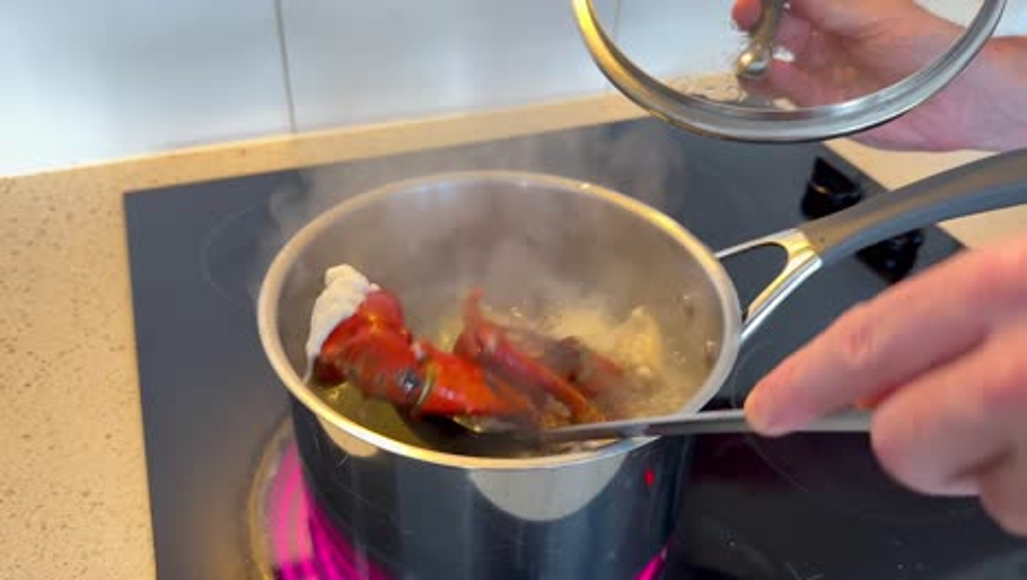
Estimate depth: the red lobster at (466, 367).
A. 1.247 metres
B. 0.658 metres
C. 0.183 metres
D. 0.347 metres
B.
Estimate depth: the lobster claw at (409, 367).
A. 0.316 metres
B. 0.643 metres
B.
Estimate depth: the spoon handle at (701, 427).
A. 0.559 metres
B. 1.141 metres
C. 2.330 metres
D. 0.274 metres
A.
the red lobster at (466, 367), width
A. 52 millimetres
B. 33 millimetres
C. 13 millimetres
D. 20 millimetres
A.
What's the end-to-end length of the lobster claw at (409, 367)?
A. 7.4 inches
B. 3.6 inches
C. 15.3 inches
B.
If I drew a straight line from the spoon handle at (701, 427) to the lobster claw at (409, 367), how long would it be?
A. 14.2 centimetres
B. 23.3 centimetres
A.
